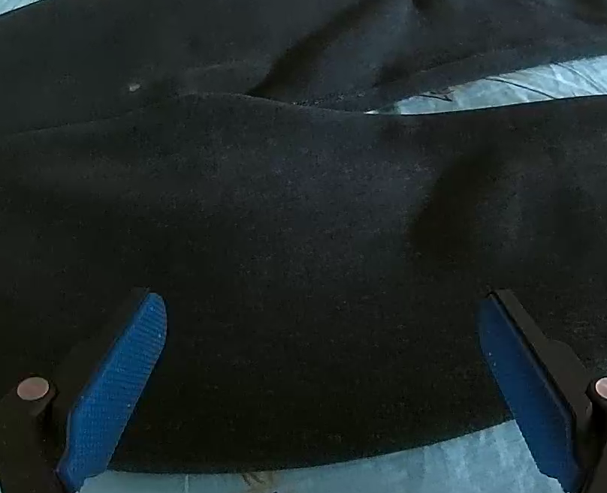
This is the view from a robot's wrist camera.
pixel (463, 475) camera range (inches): 5.4
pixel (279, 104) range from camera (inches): 8.0
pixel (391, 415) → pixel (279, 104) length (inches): 5.5
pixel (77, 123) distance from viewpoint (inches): 8.1
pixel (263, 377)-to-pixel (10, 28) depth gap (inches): 3.8
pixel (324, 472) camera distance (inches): 5.5
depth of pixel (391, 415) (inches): 5.5
